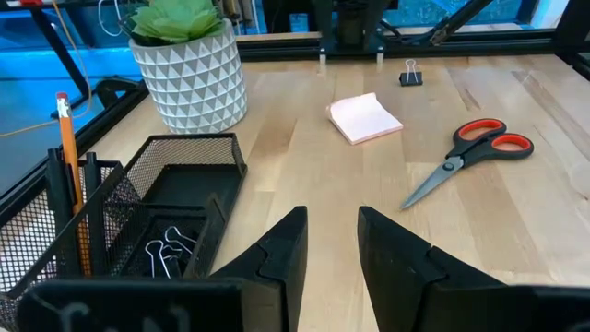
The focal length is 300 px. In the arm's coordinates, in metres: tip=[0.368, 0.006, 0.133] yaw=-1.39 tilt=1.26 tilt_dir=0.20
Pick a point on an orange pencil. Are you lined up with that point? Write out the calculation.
Orange pencil: at (68, 138)
Spot straight below the gripper: below the image
Error right in the image ≈ -0.179 m
Error up in the image ≈ 0.108 m
Image right, in the arm's axes = (cos(yaw), sin(yaw)) = (cos(-1.39), sin(-1.39)) = (0.180, -0.984)
Image up, in the arm's axes = (-sin(yaw), cos(yaw)) = (0.984, 0.180)
Move = error right * image right + error up * image up = -0.179 * (0.180, -0.984) + 0.108 * (0.984, 0.180) = (0.074, 0.196) m
Goal = tip + move = (0.368, 0.006) + (0.074, 0.196) = (0.442, 0.202) m
Distance to move = sqrt(0.074^2 + 0.196^2) = 0.210 m
Lined up (within 0.02 m)? 0.210 >= 0.02, so no
